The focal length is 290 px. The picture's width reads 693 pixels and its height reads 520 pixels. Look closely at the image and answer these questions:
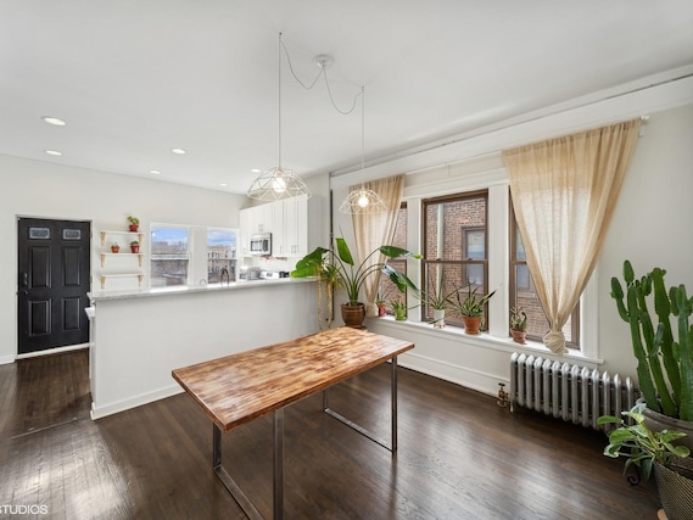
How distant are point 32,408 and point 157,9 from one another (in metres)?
3.66

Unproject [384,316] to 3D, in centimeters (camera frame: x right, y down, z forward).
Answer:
(54, 81, 430)

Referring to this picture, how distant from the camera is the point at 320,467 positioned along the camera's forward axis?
81.8 inches

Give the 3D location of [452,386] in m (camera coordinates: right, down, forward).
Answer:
(1.20, 1.45, 3.41)

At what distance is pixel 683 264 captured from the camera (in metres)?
2.30

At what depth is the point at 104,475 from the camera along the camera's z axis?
195cm

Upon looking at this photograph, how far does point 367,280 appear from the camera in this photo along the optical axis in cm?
423

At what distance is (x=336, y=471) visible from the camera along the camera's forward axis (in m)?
2.04

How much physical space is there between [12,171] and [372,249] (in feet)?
16.8

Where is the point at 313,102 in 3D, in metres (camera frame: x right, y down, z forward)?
(-0.30, -1.40, 2.62)

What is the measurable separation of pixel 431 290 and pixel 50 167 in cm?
578

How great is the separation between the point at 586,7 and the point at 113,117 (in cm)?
381

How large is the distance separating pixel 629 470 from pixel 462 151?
10.00ft

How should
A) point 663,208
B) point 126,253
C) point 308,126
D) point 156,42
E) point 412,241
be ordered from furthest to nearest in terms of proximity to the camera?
point 126,253
point 412,241
point 308,126
point 663,208
point 156,42

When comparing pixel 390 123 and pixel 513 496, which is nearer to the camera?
pixel 513 496

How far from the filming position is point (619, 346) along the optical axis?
254 centimetres

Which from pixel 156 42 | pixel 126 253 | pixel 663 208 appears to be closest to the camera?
pixel 156 42

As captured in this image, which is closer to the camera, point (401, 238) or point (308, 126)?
point (308, 126)

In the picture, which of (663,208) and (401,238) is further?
(401,238)

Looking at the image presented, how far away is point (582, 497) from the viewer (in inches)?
73.7

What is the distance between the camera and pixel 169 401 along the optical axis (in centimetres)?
299

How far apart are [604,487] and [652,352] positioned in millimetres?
920

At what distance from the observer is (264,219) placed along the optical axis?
560 cm
